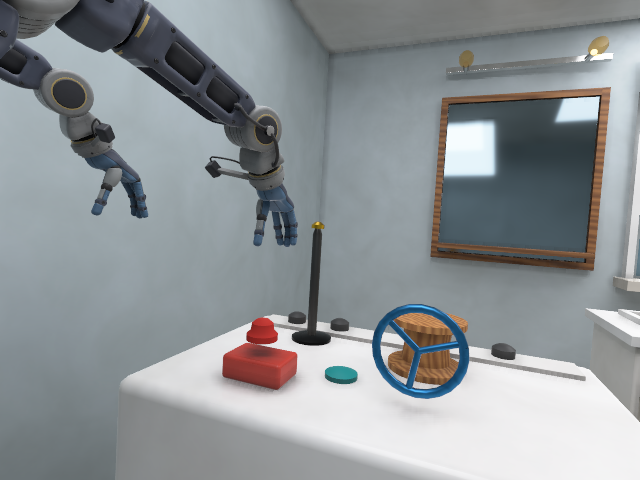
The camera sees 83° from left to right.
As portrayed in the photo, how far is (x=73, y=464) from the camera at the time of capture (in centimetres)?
114.6

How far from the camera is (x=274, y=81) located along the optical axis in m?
2.153

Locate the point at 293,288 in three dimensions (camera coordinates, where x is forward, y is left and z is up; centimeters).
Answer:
(262.4, 19.2, -35.0)

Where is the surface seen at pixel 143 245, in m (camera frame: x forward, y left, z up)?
(1.340, 0.652, -0.020)

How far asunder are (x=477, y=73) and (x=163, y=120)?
2193 mm

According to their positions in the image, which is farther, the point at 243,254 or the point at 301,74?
the point at 301,74

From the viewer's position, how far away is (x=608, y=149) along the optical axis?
2.300m

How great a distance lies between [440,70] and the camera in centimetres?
264.6

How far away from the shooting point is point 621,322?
159.0 cm

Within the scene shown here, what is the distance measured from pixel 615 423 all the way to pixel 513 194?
206.6 centimetres

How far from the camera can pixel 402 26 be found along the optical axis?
8.139 ft

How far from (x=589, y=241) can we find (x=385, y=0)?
6.439 ft

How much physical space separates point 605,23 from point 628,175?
97.3 centimetres

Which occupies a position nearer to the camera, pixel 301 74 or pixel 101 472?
pixel 101 472

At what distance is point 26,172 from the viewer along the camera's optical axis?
963 mm

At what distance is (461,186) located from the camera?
2563 millimetres

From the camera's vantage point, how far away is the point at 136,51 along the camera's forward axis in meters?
0.422

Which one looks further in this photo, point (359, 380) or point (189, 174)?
point (189, 174)

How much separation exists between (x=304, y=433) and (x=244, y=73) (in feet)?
5.813

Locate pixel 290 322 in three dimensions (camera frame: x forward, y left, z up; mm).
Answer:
(1114, 91, -253)

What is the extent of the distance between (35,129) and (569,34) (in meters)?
2.950

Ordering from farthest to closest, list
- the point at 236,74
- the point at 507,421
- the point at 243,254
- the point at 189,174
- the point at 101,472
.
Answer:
the point at 243,254 > the point at 236,74 > the point at 189,174 > the point at 101,472 > the point at 507,421

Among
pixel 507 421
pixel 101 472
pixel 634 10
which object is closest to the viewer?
pixel 507 421
